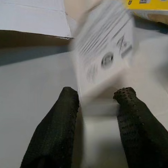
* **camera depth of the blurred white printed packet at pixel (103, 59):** 9 cm
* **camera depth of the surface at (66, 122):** 6 cm
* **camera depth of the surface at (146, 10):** 16 cm
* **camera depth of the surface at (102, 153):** 8 cm
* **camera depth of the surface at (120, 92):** 9 cm
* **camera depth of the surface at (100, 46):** 10 cm
